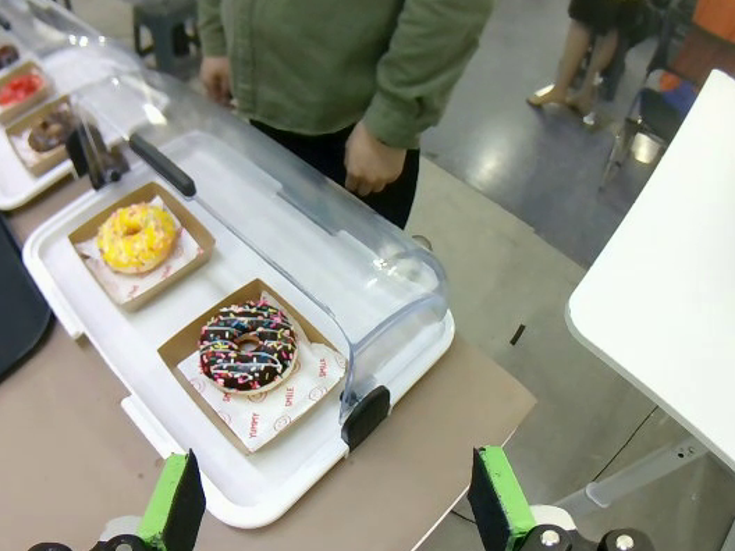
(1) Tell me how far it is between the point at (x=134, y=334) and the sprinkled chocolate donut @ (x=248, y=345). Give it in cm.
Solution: approx. 13.9 cm
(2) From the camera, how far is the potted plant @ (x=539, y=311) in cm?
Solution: not in frame
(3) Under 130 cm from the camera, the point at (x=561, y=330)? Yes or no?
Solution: no
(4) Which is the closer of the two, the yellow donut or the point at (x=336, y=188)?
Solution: the point at (x=336, y=188)
